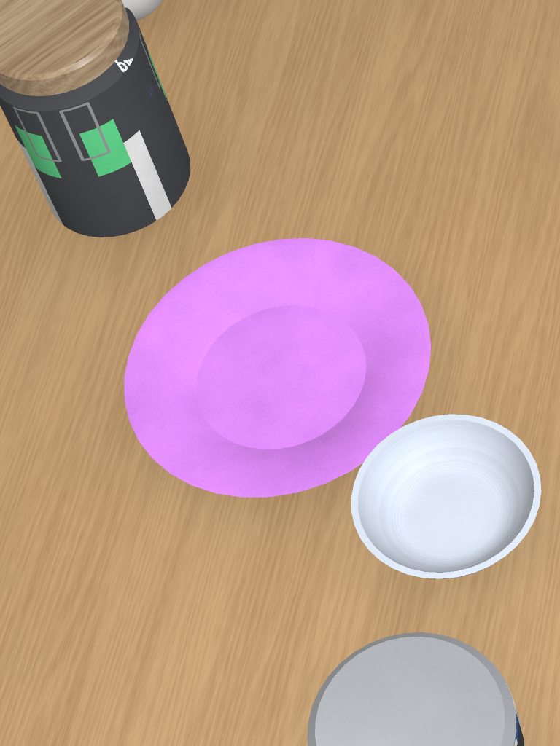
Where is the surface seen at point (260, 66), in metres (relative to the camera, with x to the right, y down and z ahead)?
(-0.010, -0.163, 1.105)

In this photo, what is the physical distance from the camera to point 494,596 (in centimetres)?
89.5

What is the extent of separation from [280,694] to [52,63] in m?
0.309

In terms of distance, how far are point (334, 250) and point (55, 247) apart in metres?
0.154

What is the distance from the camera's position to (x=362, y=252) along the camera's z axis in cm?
99.9

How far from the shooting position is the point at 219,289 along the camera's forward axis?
1.010 meters

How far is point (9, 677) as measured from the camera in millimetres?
925

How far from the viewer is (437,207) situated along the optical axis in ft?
3.359

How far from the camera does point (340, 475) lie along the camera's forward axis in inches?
36.60

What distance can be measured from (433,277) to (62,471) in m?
0.200

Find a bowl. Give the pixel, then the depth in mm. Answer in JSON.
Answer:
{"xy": [445, 496], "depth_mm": 924}

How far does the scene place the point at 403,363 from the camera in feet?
3.149

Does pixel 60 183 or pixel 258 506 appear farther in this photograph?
pixel 60 183

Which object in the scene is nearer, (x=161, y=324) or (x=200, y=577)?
(x=200, y=577)

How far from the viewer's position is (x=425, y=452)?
933 mm

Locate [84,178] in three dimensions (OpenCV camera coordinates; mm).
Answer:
(-96, -95, 1015)

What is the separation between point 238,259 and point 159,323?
0.050 m

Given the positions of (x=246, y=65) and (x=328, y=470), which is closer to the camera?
(x=328, y=470)
